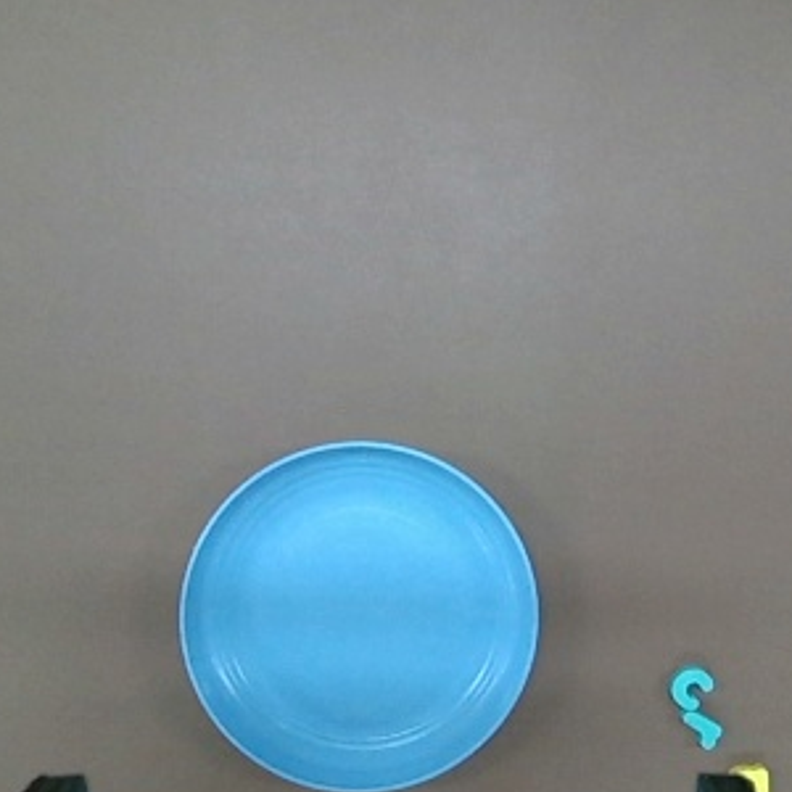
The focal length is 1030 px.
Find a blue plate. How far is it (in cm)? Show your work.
Pixel: (360, 597)
Edge pixels: (183, 619), (537, 619)
Size in the image = 537 − 183 = 354 px
Actual size ≈ 19.9 cm
Depth = focal length × actual size ÷ size in the image = 1030 × 19.9 ÷ 354 = 57.9 cm
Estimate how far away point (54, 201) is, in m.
0.573
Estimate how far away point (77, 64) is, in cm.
56.9
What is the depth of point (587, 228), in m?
0.588
